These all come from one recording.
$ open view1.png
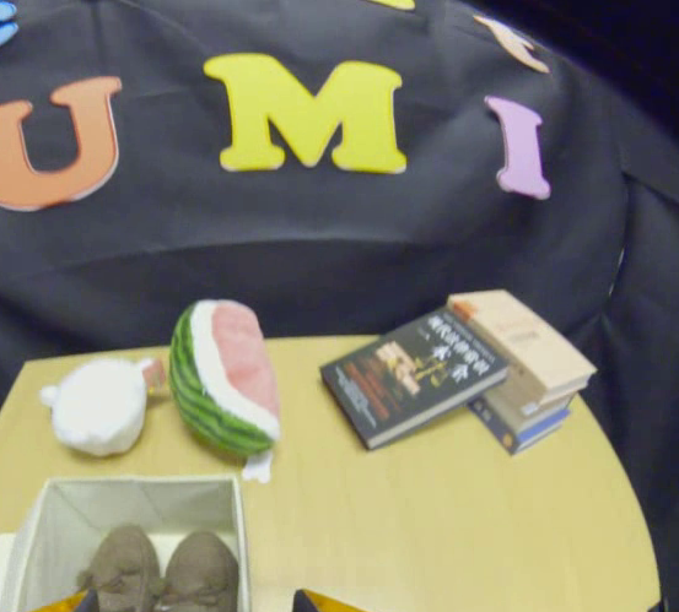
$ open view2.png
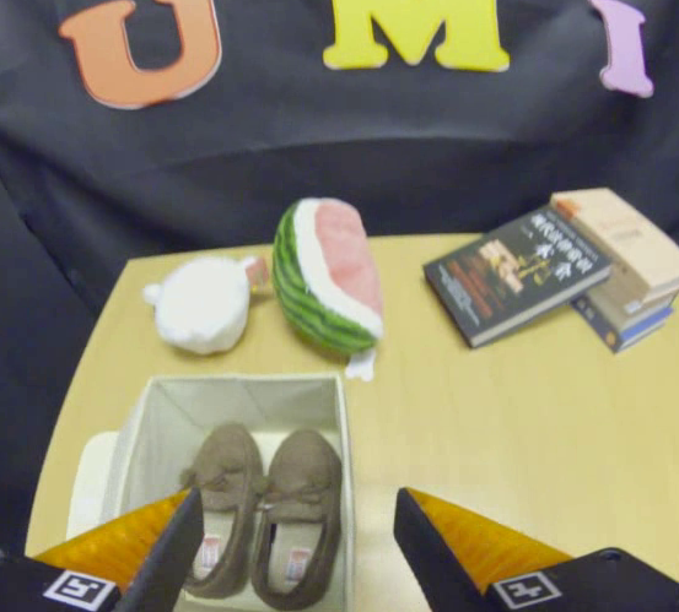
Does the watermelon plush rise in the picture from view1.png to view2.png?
yes
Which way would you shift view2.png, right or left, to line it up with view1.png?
left
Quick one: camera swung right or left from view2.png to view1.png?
right
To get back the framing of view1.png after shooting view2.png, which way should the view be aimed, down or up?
up
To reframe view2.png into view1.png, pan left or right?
right
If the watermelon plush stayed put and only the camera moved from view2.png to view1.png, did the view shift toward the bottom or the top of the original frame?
the top
